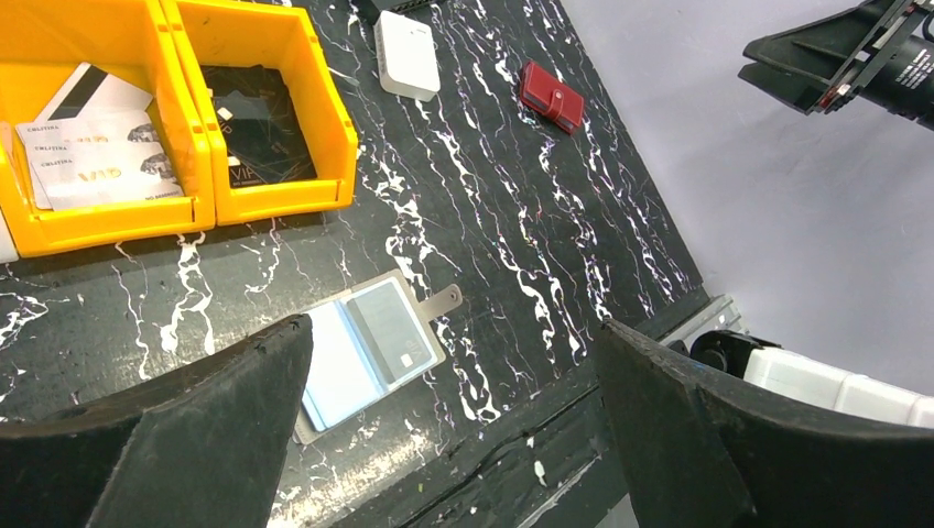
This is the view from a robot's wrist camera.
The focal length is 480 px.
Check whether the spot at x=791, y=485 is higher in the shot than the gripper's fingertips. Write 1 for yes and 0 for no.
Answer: 0
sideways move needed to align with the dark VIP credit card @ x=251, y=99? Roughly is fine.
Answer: left by 19 cm
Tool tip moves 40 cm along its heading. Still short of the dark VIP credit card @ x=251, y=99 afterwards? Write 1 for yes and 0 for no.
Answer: 0
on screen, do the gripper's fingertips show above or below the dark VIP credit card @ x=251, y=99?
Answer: below
